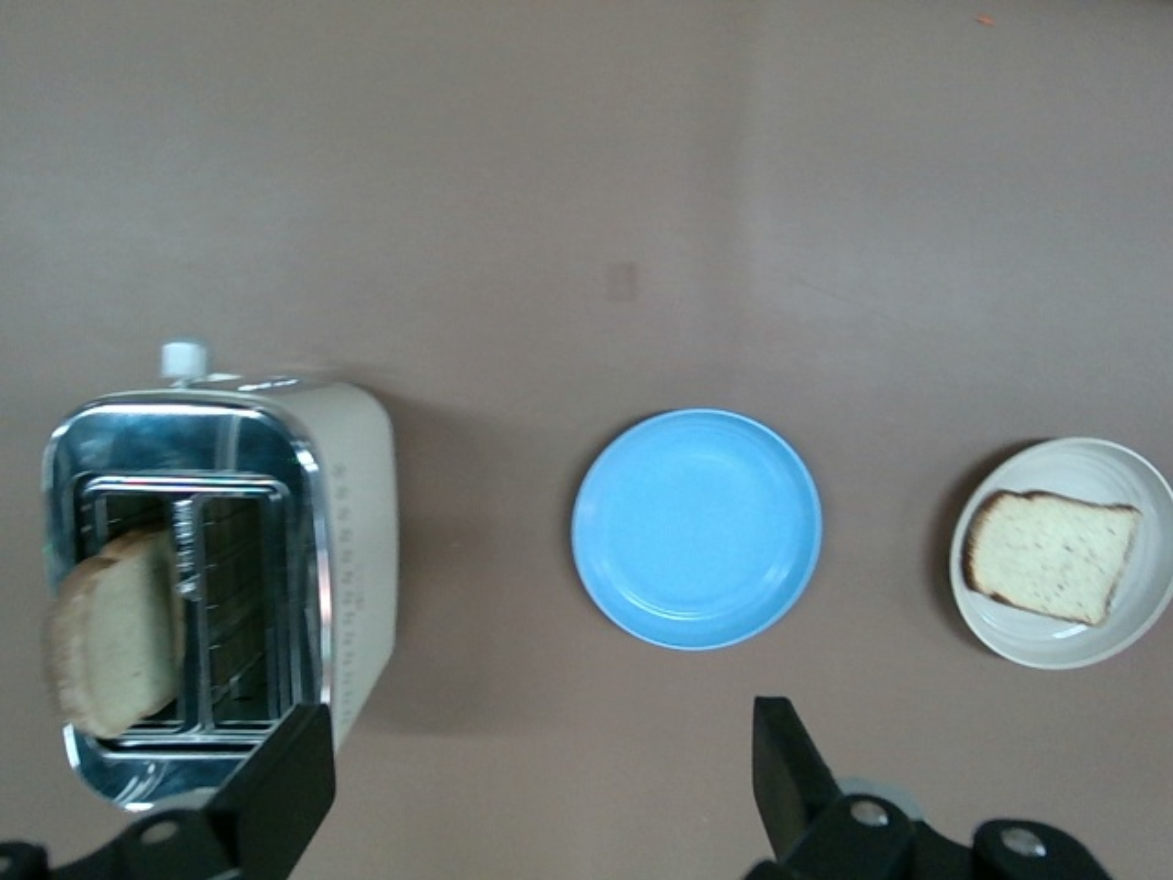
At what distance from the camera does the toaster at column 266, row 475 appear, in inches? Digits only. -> 15.1
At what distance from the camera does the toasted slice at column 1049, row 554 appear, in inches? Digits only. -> 23.1
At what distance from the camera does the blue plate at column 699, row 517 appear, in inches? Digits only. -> 22.8
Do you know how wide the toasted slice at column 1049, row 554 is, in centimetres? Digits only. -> 10.0
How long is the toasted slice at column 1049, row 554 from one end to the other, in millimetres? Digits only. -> 140
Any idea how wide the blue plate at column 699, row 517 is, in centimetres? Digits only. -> 20.0
